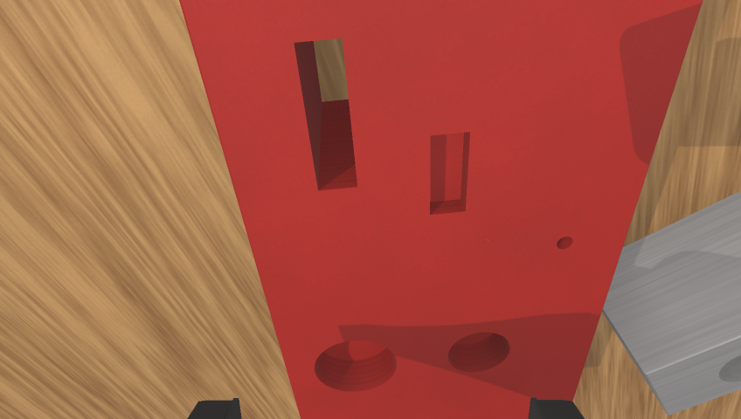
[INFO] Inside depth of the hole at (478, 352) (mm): 11
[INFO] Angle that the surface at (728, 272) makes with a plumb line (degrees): 0
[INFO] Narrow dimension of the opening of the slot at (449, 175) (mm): 9
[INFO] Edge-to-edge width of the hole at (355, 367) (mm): 26
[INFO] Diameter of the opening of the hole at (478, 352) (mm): 20
